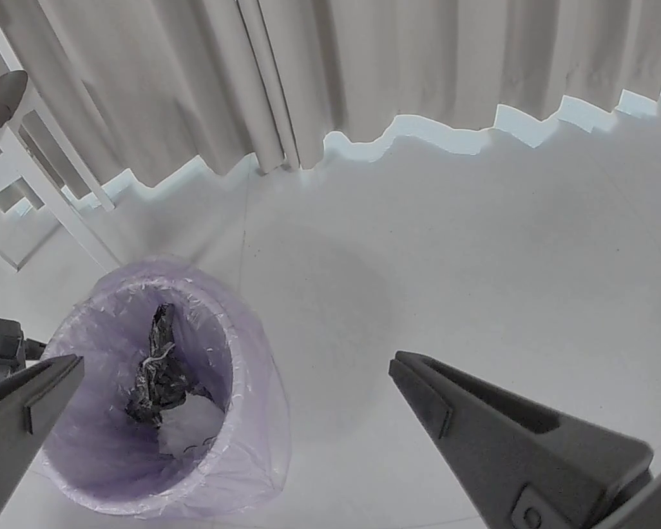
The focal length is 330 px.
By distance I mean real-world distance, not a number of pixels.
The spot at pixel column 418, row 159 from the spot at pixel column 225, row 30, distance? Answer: 491mm
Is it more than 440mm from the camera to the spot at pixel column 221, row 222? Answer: yes
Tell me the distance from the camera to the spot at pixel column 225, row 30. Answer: 461mm
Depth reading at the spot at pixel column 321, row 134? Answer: 683mm
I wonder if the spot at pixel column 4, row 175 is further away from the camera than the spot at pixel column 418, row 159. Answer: no
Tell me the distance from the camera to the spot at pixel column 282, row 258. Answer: 621mm
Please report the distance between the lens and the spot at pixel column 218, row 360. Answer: 333mm
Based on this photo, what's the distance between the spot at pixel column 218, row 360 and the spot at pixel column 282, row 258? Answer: 310mm
